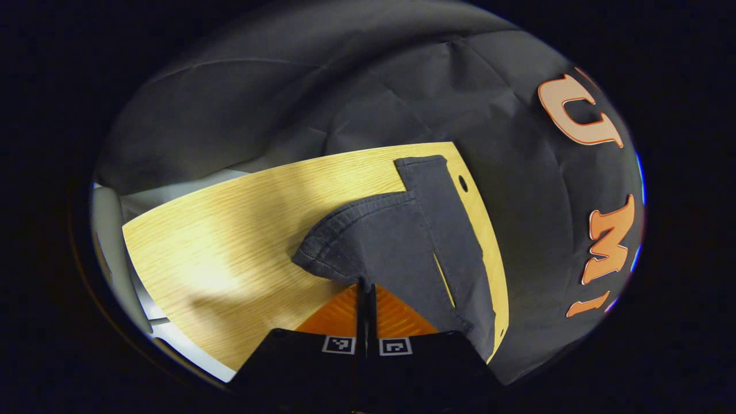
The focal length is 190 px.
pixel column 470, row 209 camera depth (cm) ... 46.8
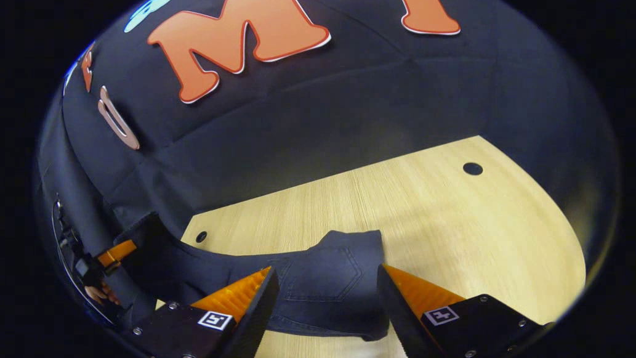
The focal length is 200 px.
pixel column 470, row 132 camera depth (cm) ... 44.0
